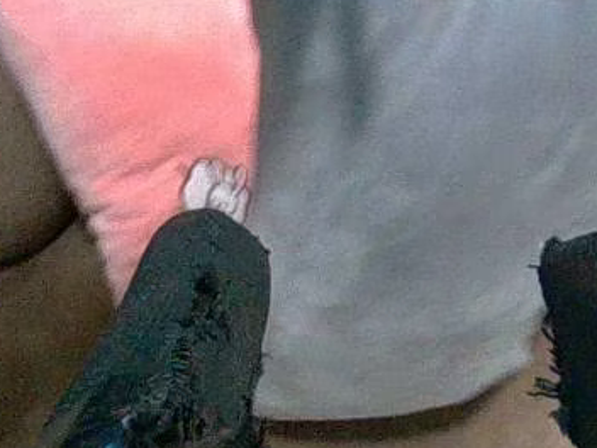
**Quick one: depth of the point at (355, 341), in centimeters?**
~50.2 centimeters

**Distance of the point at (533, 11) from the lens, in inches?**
~14.2 inches

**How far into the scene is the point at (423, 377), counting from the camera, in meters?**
~0.551 meters

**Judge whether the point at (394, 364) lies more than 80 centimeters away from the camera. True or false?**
false

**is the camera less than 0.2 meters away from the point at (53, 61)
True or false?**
false

